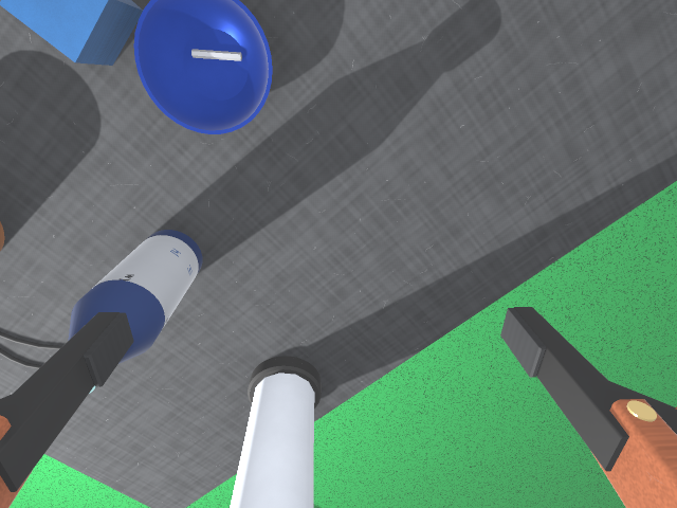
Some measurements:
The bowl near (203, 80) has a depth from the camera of 30.7 centimetres.
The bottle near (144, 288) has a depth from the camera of 27.7 centimetres.
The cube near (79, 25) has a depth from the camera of 24.7 centimetres.
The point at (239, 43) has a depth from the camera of 29.6 centimetres.
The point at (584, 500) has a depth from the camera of 214.1 centimetres.
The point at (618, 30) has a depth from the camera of 30.8 centimetres.
